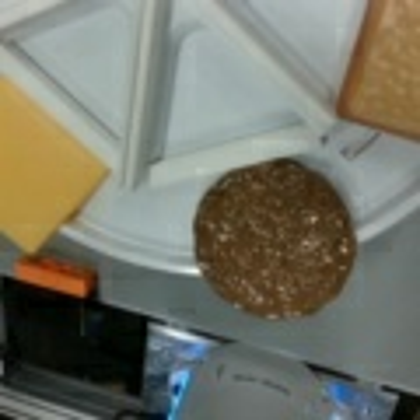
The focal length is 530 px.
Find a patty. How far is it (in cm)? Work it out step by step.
Pixel: (274, 239)
Endpoints: (255, 165), (292, 315)
Span in pixels = sqrt((292 - 255)**2 + (315 - 165)**2) = 154 px
Real span ~ 6.8 cm
Distance = focal length * real span / span in pixels = 530 * 6.8 / 154 = 23.4 cm
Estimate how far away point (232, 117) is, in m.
0.22
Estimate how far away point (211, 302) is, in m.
0.38
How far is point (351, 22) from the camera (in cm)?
19.5
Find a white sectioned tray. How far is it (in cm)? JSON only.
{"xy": [211, 99], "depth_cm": 22.1}
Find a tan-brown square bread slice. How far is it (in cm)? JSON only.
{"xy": [379, 89], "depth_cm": 18.8}
